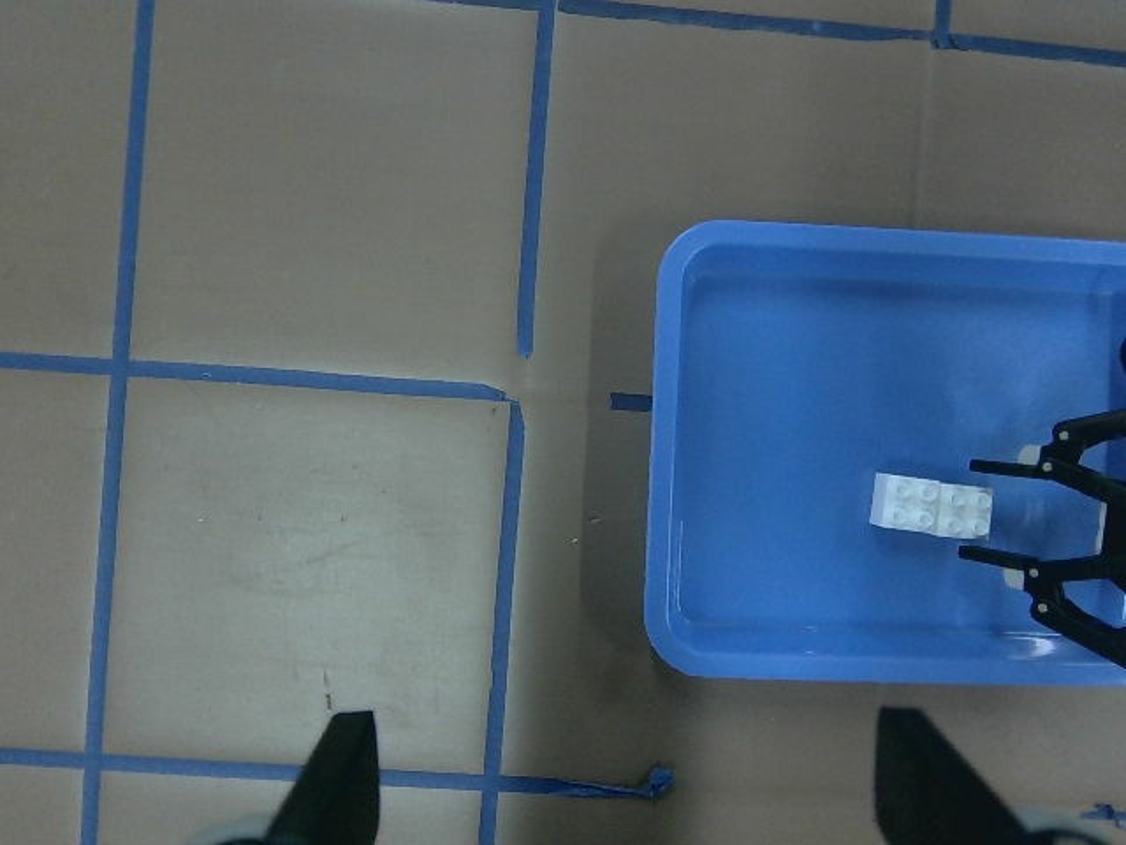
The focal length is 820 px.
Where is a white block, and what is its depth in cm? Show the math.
Position in the image: (924, 506)
Edges: (873, 498), (990, 516)
Apparent size = sqrt((990 - 873)**2 + (516 - 498)**2) = 118 px
True size ~ 7.1 cm
Distance = focal length * true size / apparent size = 820 * 7.1 / 118 = 49.3 cm
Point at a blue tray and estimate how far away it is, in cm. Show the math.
Position in the image: (831, 356)
Edges: (884, 681), (894, 232)
Apparent size = sqrt((894 - 884)**2 + (681 - 232)**2) = 449 px
True size ~ 26.6 cm
Distance = focal length * true size / apparent size = 820 * 26.6 / 449 = 48.6 cm
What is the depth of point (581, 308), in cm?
50.9
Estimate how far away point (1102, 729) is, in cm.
51.9
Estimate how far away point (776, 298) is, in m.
0.51
